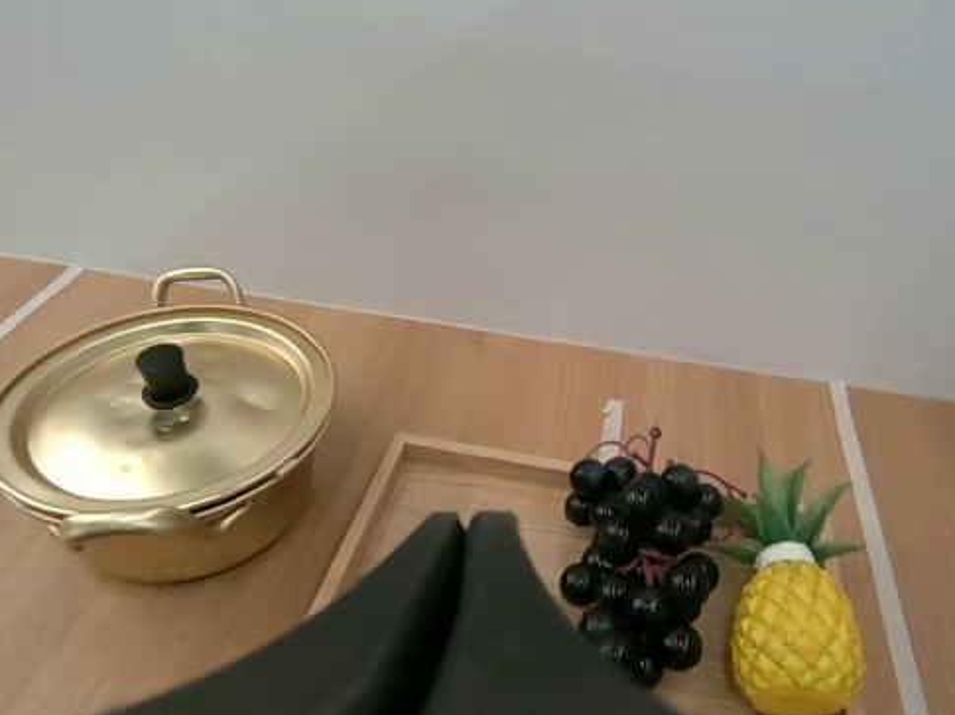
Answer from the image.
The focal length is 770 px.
Looking at this photo directly, which side of the picture is the pot seen at column 160, row 434 on, right or left? -> left
If we cropped this photo down to only its left half, would the pineapple seen at column 798, row 666 still be in it? -> no
Would cropping away the right half of this picture keep the pineapple seen at column 798, row 666 in view? -> no
If the camera panned left, would the pot seen at column 160, row 434's distance from the centre of the view grow? -> no
